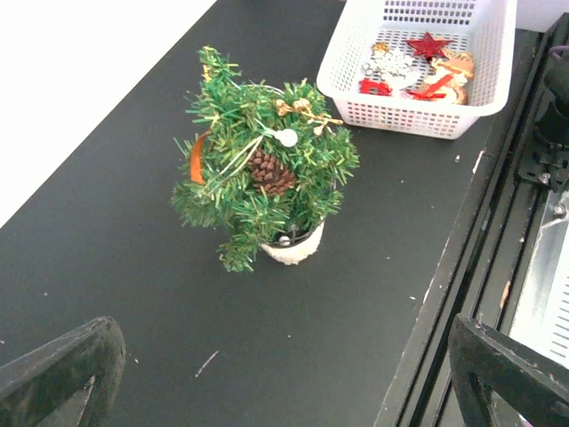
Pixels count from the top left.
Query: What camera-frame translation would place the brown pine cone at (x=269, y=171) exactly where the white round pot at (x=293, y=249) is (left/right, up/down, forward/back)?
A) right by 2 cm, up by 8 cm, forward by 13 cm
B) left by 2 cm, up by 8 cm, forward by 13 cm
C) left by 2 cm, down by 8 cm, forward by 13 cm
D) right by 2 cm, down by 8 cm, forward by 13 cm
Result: D
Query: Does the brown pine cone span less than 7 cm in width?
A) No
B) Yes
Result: B
